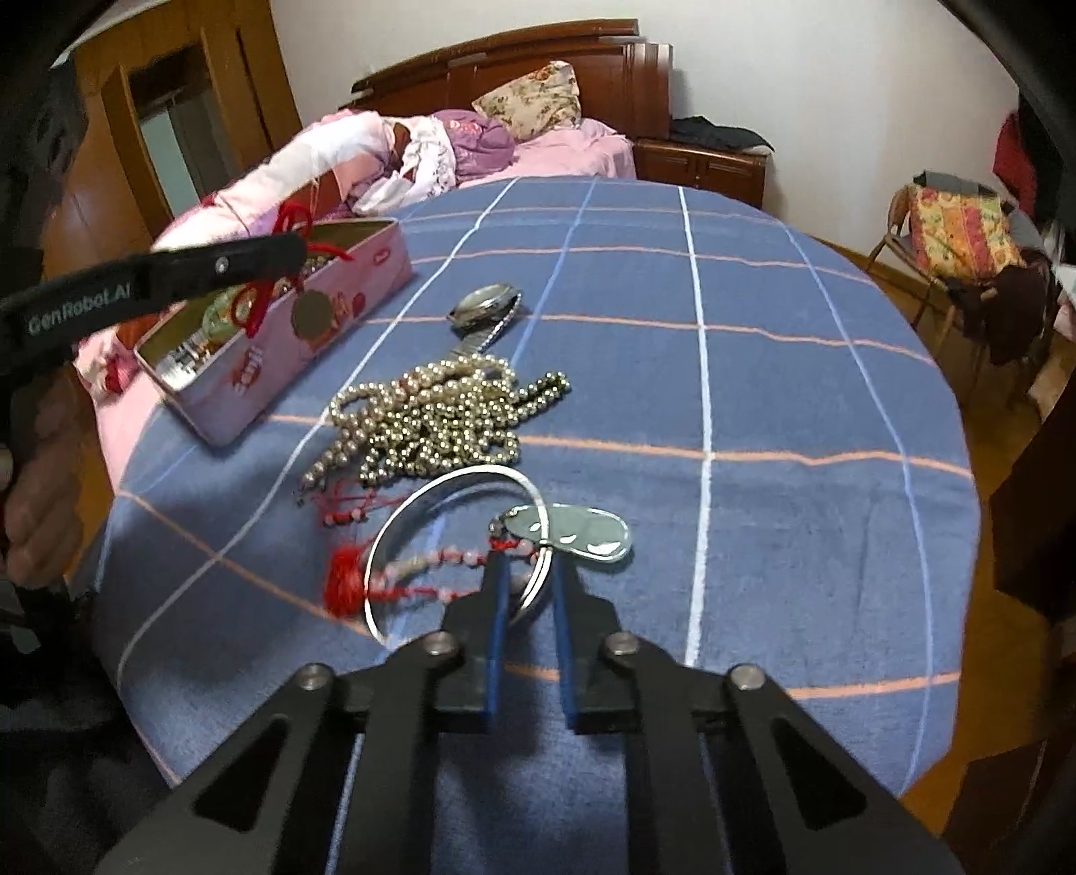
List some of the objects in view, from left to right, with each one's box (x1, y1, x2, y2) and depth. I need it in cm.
1. pink tin box: [134, 219, 413, 446], 18.5 cm
2. pearl necklace: [301, 354, 570, 491], 17.4 cm
3. silver wristwatch: [447, 283, 522, 355], 21.1 cm
4. green jade pendant: [502, 503, 631, 564], 12.8 cm
5. wooden nightstand: [633, 139, 767, 209], 110.8 cm
6. black folded clothing: [670, 116, 775, 151], 117.6 cm

